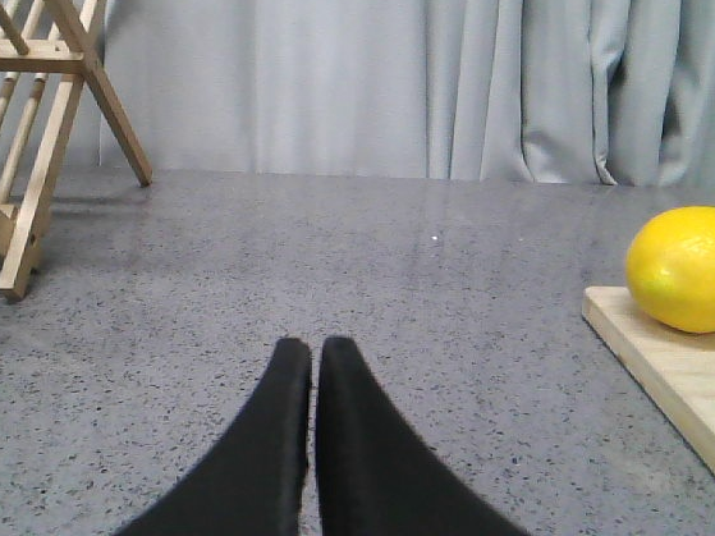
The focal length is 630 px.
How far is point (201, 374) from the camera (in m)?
0.323
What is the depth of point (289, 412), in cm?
8.6
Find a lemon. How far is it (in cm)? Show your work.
Position in the image: (675, 260)
Endpoints: (675, 209), (675, 326)
Size in the image = 326 - 209 = 117 px
True size ≈ 6.3 cm
Distance from the camera = focal length × true size / size in the image = 630 × 6.3 / 117 = 33.9 cm
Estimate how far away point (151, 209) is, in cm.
58.2
